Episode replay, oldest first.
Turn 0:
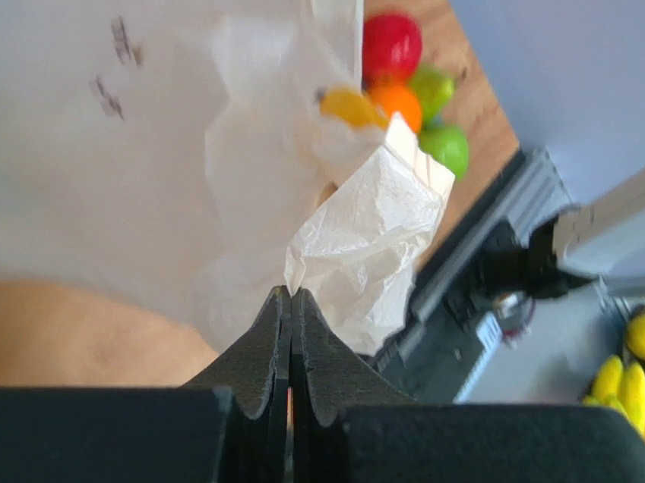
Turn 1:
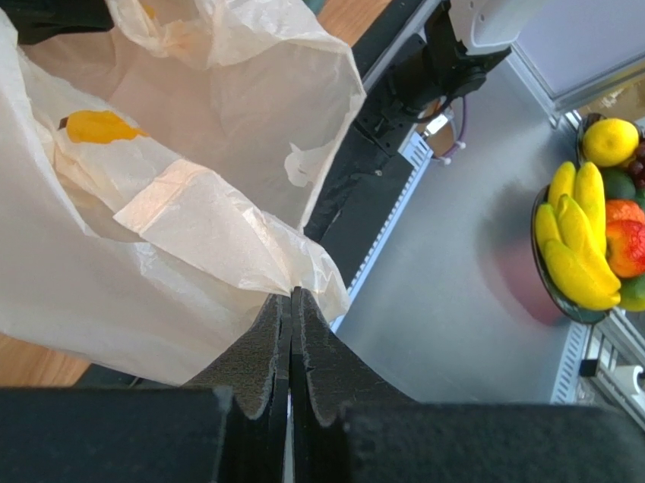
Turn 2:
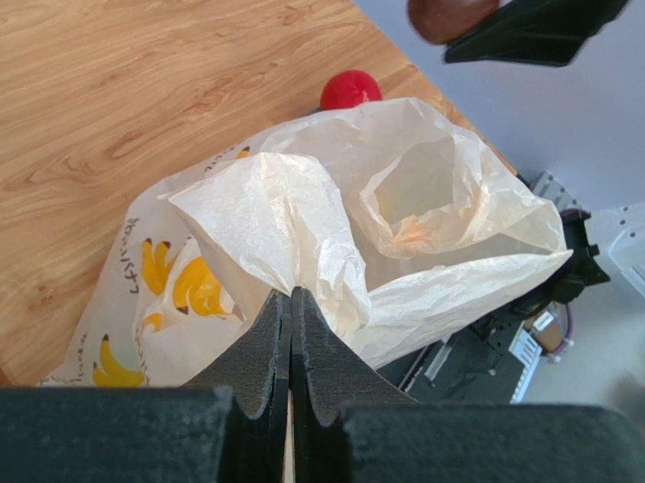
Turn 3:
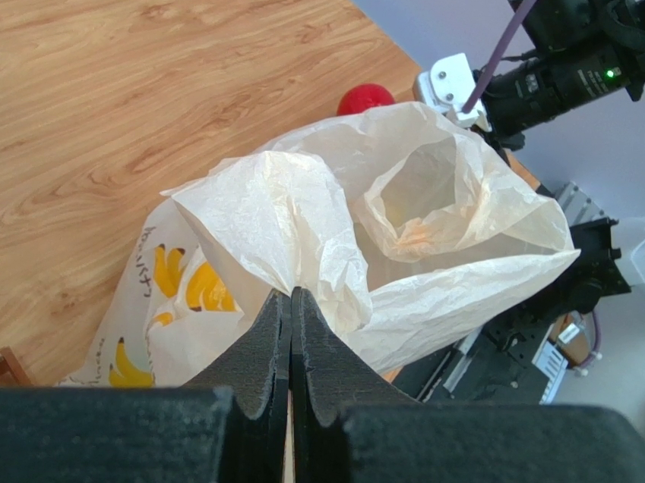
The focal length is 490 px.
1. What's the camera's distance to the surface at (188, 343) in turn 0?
41.5 cm or so.
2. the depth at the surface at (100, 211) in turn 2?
The depth is 46.9 cm.
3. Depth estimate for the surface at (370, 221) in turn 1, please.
It's 55.1 cm away.
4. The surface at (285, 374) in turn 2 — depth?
9.0 cm or so.
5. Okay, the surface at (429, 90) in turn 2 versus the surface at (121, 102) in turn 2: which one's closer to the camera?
The surface at (121, 102) in turn 2, it seems.
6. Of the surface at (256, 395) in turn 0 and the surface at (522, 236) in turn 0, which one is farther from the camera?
It's the surface at (522, 236) in turn 0.
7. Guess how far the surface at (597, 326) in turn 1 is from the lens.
It's roughly 77.0 cm from the lens.
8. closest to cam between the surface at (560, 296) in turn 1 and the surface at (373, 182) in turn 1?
The closer one is the surface at (373, 182) in turn 1.
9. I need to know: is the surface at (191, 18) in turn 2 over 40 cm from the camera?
Yes
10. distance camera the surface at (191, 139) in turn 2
55.9 cm, roughly.
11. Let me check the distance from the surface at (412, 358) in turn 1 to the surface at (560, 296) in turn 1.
Close to 28.1 cm.
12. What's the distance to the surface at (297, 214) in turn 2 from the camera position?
Around 16.2 cm.
